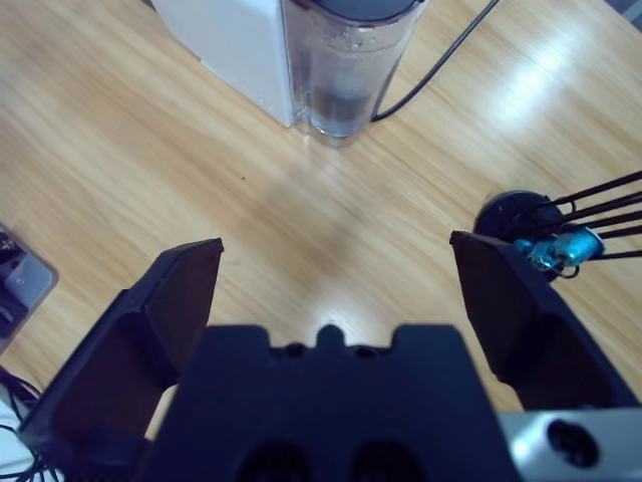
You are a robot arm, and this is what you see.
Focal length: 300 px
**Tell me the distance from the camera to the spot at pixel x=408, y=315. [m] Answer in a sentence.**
The camera depth at the spot at pixel x=408, y=315 is 0.32 m.

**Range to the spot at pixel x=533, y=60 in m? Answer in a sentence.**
The distance between the lens and the spot at pixel x=533, y=60 is 0.36 m.

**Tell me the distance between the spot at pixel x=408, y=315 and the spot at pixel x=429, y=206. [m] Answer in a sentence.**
Measured in 3D, the distance from the spot at pixel x=408, y=315 to the spot at pixel x=429, y=206 is 0.12 m.

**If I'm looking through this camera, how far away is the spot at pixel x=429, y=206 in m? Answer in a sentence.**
The depth of the spot at pixel x=429, y=206 is 0.33 m.

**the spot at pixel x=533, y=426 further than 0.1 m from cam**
no

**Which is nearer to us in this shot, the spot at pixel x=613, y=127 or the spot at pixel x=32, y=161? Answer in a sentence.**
Comparing the spot at pixel x=613, y=127 with the spot at pixel x=32, y=161, the nearer to the camera is the spot at pixel x=32, y=161.

